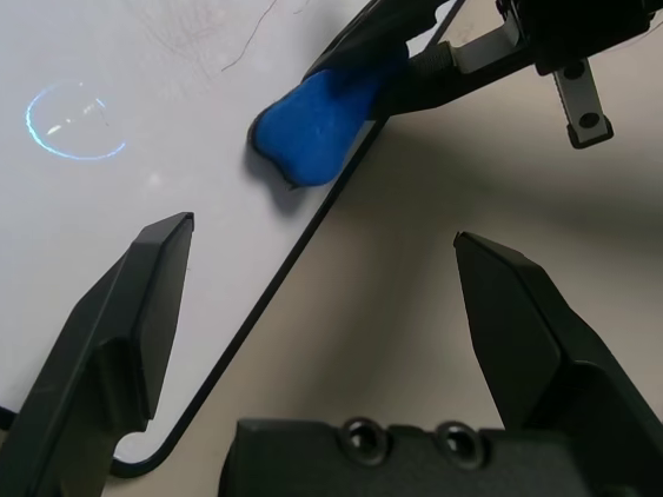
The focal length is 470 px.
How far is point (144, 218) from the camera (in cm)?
18.2
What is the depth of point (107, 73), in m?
0.175
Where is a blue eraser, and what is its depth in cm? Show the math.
Position in the image: (305, 132)
Edge pixels: (277, 166), (382, 60)
Apparent size = sqrt((382 - 277)^2 + (166 - 60)^2) = 149 px
Real size: about 6.5 cm
Distance from the camera = focal length * real size / apparent size = 470 * 6.5 / 149 = 20.5 cm
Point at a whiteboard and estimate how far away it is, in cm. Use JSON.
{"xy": [93, 72], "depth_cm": 17.2}
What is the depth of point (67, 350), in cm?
7.4
